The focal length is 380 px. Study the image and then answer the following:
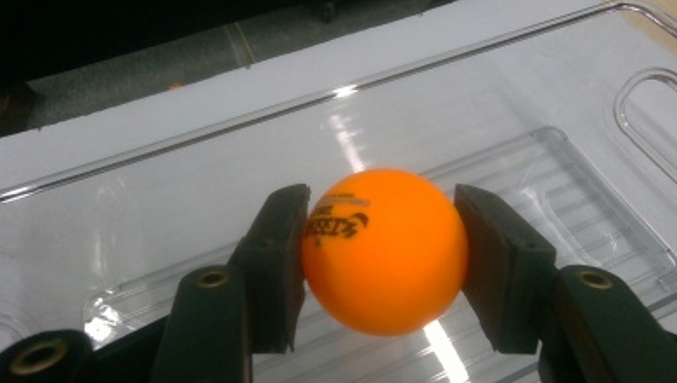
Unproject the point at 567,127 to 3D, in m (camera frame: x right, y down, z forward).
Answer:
(0.127, -0.035, 0.204)

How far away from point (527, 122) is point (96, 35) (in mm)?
1246

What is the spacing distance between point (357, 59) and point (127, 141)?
0.147m

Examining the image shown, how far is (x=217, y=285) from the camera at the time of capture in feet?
0.214

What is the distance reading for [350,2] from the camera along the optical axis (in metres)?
1.366

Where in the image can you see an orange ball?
(383, 248)

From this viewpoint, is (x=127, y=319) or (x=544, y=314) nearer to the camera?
(x=544, y=314)

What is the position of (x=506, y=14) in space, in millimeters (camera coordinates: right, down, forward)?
(119, -125, 260)

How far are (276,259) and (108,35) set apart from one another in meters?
1.298

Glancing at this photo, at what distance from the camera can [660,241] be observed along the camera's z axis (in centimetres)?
16.8

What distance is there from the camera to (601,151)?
0.196m

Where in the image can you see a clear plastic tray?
(542, 94)

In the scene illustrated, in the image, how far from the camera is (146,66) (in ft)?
4.044

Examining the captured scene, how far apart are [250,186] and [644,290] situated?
18.7 cm

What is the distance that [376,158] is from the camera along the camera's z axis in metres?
0.198

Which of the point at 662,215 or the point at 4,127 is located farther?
the point at 4,127

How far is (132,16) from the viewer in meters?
1.073

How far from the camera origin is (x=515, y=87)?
21.9 cm
